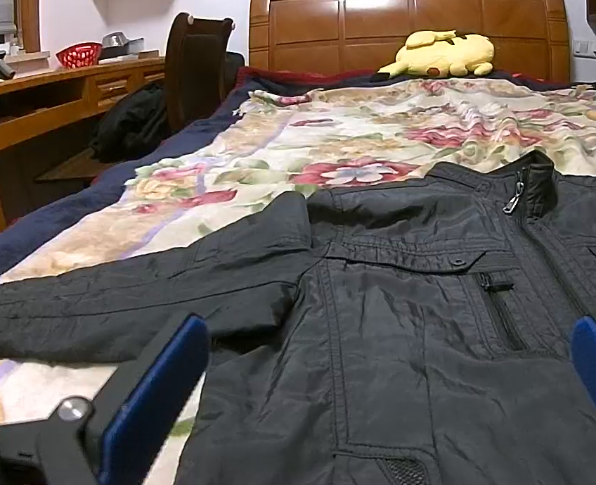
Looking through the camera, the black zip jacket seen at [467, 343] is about 0.26 m away.
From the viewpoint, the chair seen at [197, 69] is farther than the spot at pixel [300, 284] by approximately 1.01 m.
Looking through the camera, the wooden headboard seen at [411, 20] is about 1.65 m away.
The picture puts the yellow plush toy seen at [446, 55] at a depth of 1.49 m.
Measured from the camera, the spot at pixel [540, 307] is 0.29 m away.
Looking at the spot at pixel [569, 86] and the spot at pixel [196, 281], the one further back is the spot at pixel [569, 86].
